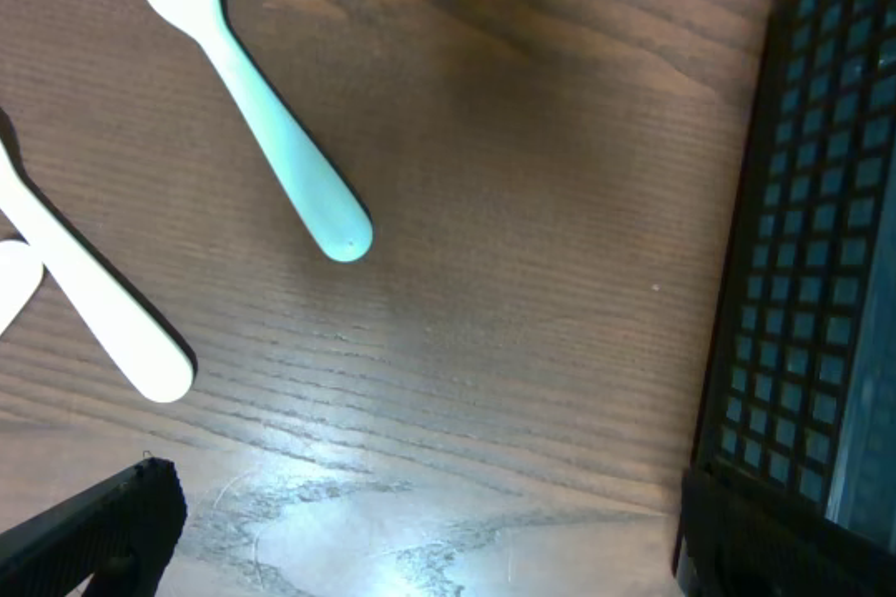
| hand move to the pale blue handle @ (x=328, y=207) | left by 0.038 m, up by 0.010 m, forward by 0.138 m |
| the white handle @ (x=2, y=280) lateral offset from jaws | left by 0.164 m |
